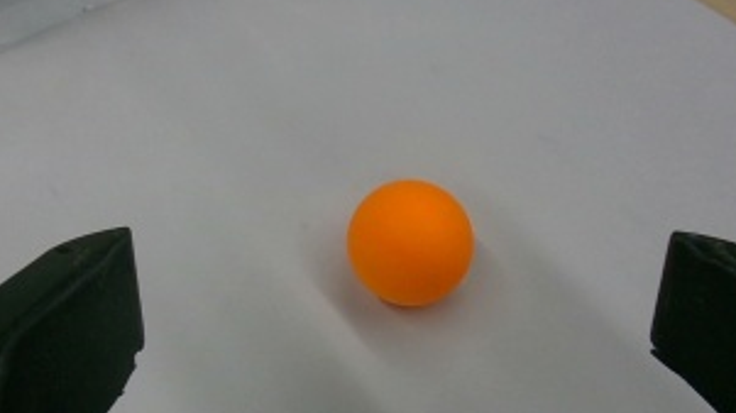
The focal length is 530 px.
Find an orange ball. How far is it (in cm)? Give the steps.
Position in the image: (412, 243)
Edge pixels: (412, 179), (412, 306)
Size in the image = 306 - 179 = 127 px
Physical size: about 3.9 cm
Depth = focal length * physical size / size in the image = 530 * 3.9 / 127 = 16.3 cm
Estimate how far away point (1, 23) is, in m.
0.231
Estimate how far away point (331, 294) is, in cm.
18.0
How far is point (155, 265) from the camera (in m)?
0.181
